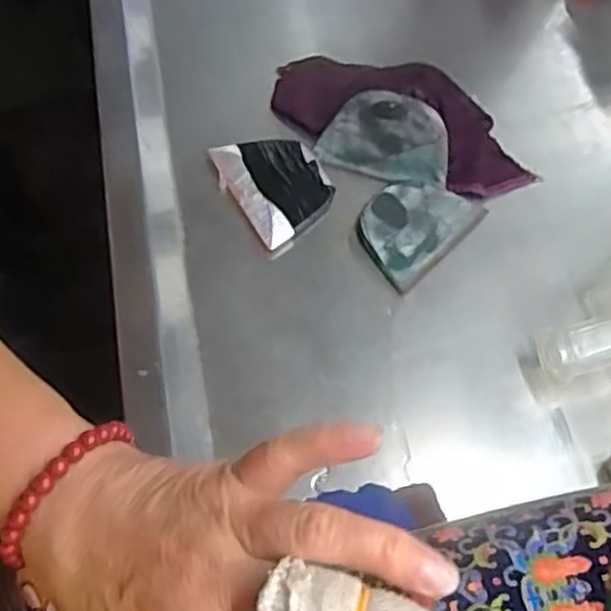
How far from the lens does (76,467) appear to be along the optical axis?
0.932ft

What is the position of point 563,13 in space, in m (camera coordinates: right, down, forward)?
(0.204, -0.231, 0.618)

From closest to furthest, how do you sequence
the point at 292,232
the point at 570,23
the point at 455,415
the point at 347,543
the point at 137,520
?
the point at 347,543, the point at 137,520, the point at 455,415, the point at 292,232, the point at 570,23

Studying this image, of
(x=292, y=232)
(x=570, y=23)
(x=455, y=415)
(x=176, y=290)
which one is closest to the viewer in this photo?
(x=455, y=415)

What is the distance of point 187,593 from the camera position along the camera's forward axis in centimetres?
24.2

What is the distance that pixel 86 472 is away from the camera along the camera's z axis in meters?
0.28

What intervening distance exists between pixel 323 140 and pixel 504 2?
23.1 cm

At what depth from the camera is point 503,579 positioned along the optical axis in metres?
0.25

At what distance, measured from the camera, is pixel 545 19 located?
61.8 centimetres

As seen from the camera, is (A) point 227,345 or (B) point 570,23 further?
(B) point 570,23

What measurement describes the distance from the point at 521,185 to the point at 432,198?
0.07 metres

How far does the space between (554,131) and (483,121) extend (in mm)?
63

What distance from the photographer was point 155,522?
0.850ft

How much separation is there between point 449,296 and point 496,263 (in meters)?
0.04

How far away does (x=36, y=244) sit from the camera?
1.13 meters

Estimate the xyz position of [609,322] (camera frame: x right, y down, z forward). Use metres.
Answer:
(0.166, 0.010, 0.423)

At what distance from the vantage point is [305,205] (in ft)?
1.61

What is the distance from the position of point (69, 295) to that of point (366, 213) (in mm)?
820

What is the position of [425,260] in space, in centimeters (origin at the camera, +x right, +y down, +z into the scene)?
(7.3, -2.7, 47.0)

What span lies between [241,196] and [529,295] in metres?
0.19

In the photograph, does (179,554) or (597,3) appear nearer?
(179,554)

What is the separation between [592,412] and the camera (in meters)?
0.44

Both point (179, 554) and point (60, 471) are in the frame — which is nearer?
point (179, 554)
